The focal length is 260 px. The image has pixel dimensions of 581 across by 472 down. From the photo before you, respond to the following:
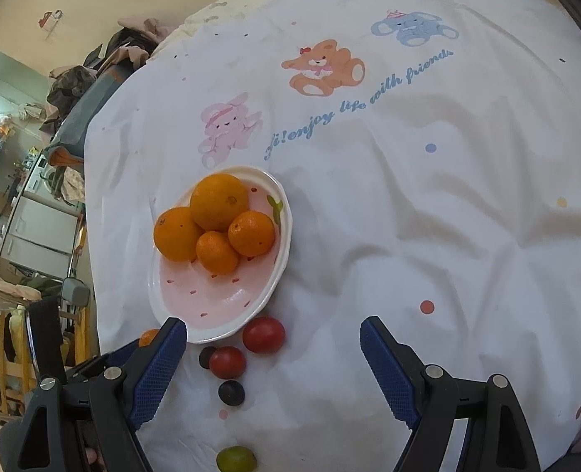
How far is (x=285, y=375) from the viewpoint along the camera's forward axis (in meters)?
0.182

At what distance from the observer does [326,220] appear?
0.714 feet

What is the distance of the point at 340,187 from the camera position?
0.223 m

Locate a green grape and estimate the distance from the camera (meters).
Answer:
[236, 460], 0.143 meters

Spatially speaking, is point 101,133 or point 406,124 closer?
point 406,124

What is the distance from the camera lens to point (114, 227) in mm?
366

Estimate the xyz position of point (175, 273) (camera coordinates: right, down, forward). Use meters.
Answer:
(-0.139, 0.045, 0.286)

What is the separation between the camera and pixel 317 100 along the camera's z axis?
0.273 meters

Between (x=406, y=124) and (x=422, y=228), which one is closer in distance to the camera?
(x=422, y=228)

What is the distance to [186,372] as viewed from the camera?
0.228 metres

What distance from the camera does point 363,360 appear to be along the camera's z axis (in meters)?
0.158

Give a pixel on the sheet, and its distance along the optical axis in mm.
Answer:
(408, 225), 183 mm

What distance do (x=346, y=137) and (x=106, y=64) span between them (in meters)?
0.992

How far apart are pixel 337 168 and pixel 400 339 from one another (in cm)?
15.7

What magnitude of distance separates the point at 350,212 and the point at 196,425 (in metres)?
0.250

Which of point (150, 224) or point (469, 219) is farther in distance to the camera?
point (150, 224)

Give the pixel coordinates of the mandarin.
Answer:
(148, 336)

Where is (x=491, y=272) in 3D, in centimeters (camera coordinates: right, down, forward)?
(13.9, 2.2, 13.5)

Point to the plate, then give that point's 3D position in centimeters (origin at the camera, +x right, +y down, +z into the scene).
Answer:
(217, 337), at (-6.1, 8.6, 19.9)

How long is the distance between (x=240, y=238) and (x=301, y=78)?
0.235 metres

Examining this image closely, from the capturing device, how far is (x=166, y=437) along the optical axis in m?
0.191
